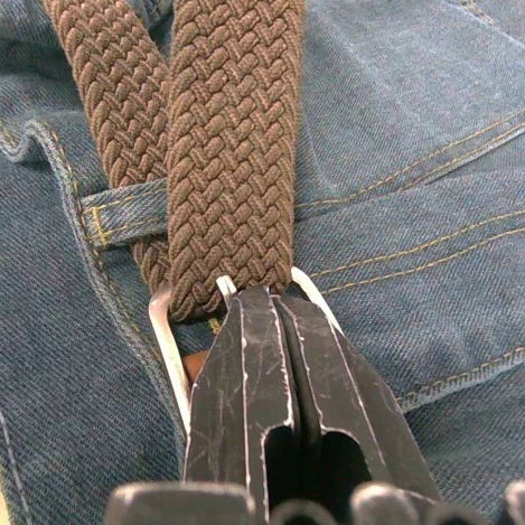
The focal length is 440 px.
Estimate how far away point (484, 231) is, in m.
0.141
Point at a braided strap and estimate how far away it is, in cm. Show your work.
Position in the image: (235, 66)
Endpoints: (169, 150), (293, 155)
Span in pixels = sqrt((293 - 169)^2 + (155 - 150)^2) = 124 px
Real span: about 3.1 cm
Distance = focal length * real span / span in pixels = 440 * 3.1 / 124 = 11.0 cm
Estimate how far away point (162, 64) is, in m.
0.115
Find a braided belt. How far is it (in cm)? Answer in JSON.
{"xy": [208, 122], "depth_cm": 10.5}
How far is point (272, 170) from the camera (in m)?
0.108
